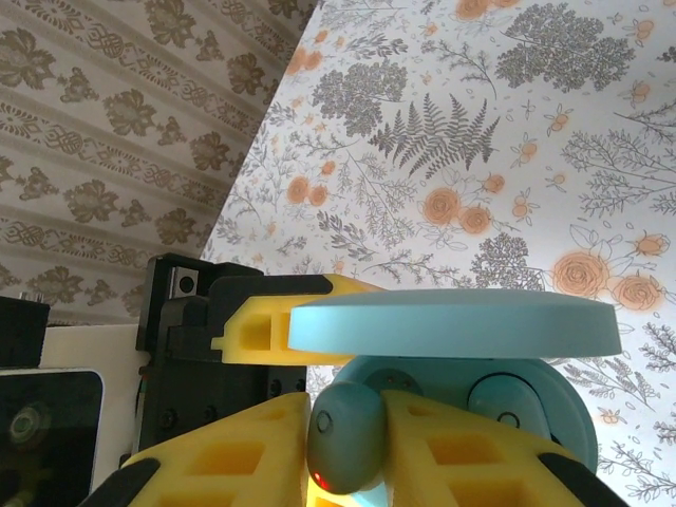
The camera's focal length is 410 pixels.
In this image, the depth of pixel column 399, row 151 is roughly 19 in.
From where the picture was taken, pixel column 656, row 445 is about 11 in away.
Of pixel column 72, row 251 and pixel column 324, row 225, the shallower in depth is pixel column 324, row 225.
